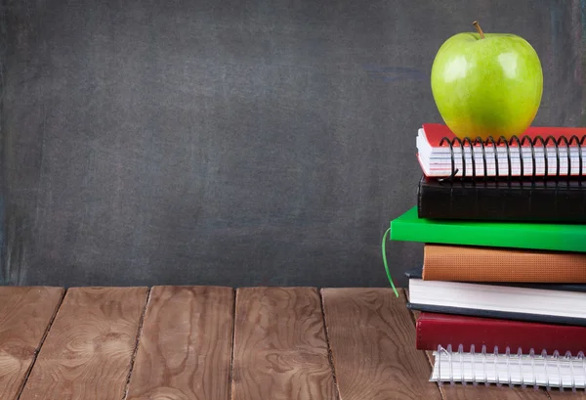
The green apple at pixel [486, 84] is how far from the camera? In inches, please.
Close to 33.0 inches.

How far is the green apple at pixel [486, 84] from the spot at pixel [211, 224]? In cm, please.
Best guess: 34.9 centimetres.

